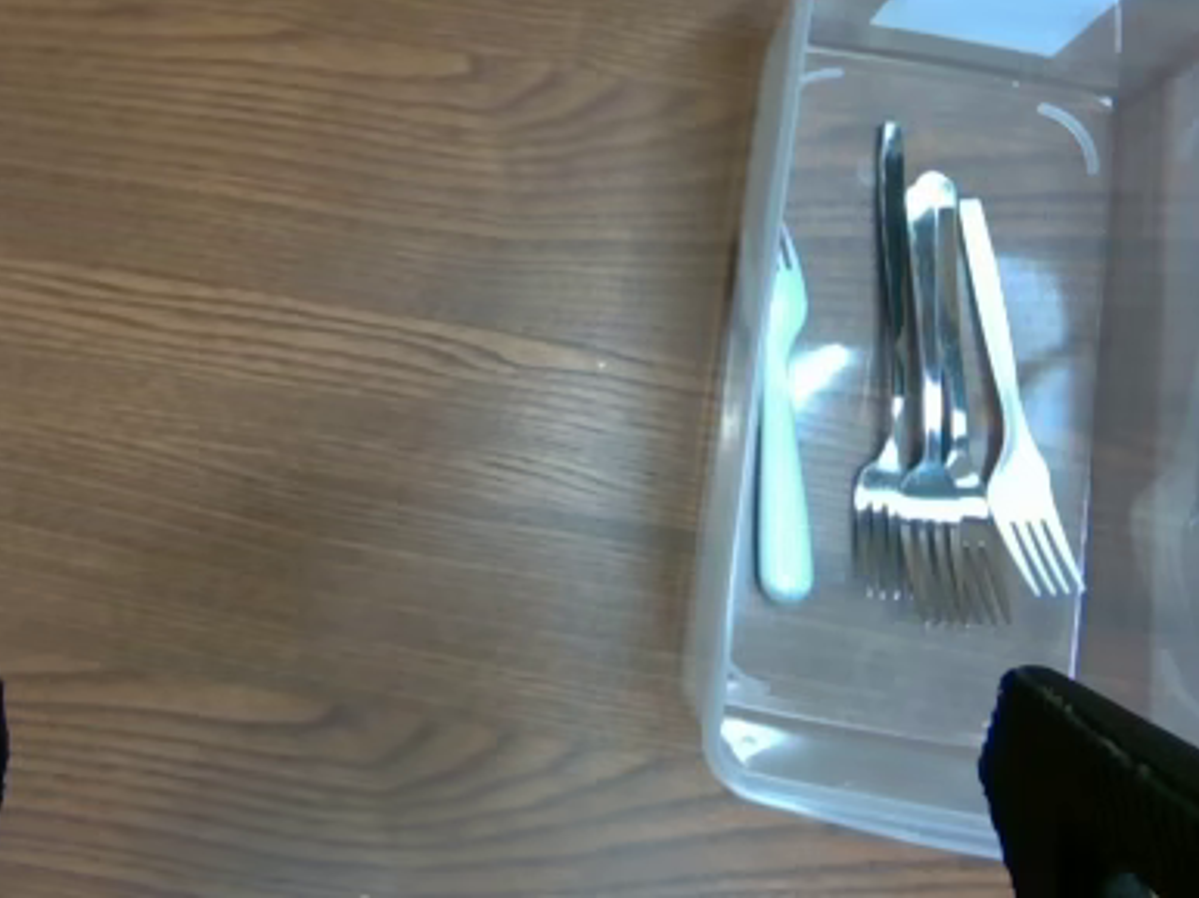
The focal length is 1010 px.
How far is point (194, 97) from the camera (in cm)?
44.9
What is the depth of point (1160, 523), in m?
0.425
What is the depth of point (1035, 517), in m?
0.416
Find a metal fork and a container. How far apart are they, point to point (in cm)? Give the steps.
Metal fork: pixel (942, 504), depth ≈ 41.5 cm
Container: pixel (1079, 54), depth ≈ 42.6 cm
Difference across the image ≈ 20.0 cm
Depth difference = 42.6 - 41.5 = 1.1 cm
Total distance = √(difference across the image² + depth difference²) = √(20.0² + 1.1²) = 20.0 cm
